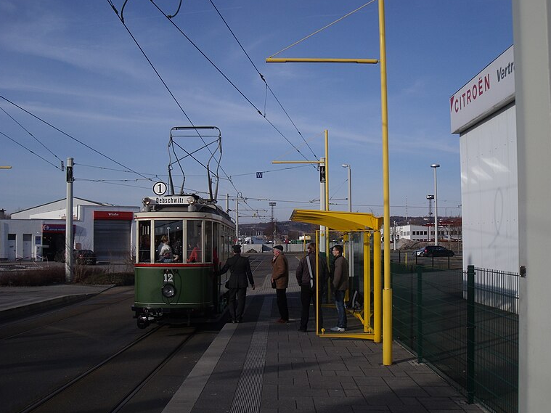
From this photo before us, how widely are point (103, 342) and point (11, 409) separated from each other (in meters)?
4.86

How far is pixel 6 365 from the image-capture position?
907 cm

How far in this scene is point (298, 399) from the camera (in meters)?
6.72

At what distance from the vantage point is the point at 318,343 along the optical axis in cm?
1065

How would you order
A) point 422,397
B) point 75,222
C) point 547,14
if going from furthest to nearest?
point 75,222 → point 422,397 → point 547,14

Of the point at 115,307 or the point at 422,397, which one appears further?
the point at 115,307

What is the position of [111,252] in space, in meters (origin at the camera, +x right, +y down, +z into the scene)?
(-17.82, 4.97, 61.95)

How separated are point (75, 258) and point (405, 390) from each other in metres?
26.6

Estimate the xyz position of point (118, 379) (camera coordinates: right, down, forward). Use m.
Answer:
(-2.25, 2.48, 8.18)

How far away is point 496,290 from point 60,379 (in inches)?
236

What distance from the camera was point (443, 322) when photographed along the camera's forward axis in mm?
7842

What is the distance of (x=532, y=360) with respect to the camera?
351 cm

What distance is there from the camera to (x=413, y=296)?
29.3ft

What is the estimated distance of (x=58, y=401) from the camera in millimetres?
6935

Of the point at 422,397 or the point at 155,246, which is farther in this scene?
the point at 155,246

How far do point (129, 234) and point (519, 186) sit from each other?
6018 centimetres

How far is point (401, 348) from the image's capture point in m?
10.5

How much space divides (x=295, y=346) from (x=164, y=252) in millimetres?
3674

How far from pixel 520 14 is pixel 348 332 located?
30.1 ft

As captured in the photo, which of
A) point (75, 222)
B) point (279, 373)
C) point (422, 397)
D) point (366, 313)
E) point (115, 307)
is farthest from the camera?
point (75, 222)

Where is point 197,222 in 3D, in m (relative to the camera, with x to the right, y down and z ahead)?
(-1.70, 0.35, 12.35)

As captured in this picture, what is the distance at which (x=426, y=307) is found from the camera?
826 centimetres
